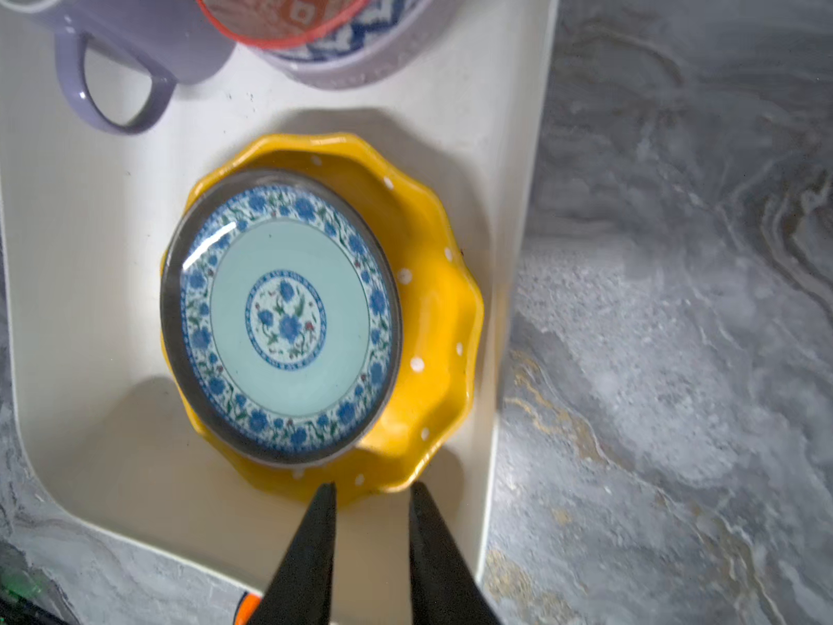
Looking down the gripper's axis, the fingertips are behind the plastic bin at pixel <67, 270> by 14.0 cm.
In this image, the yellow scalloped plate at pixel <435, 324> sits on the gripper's right.
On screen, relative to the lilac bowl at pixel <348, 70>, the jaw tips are lower.
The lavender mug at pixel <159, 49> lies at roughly 18.5 cm from the camera.
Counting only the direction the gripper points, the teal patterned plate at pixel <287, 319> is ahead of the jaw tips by 11.8 cm.
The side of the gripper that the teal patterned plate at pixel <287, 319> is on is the left.
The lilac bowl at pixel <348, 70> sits 14.4 cm from the gripper's fingertips.
